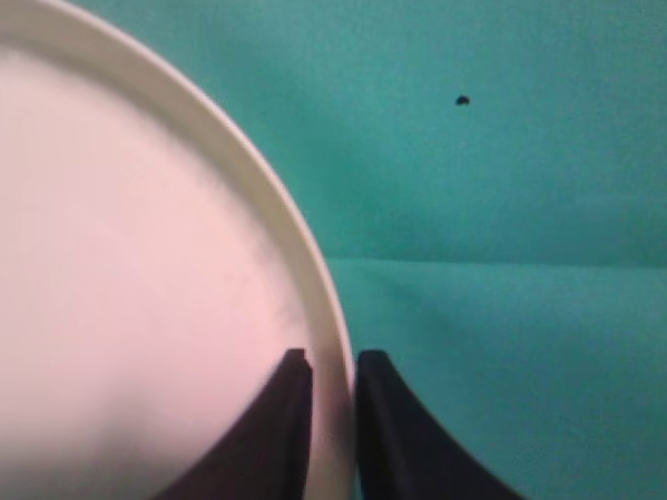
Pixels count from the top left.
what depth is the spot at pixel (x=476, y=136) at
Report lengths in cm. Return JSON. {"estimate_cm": 17}
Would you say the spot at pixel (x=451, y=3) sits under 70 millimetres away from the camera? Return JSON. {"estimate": false}
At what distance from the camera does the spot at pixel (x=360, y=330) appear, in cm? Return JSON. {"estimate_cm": 17}
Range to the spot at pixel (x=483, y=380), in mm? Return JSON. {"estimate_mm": 176}
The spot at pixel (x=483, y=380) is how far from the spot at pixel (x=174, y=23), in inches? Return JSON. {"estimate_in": 6}
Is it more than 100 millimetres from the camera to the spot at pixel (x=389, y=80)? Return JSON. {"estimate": true}
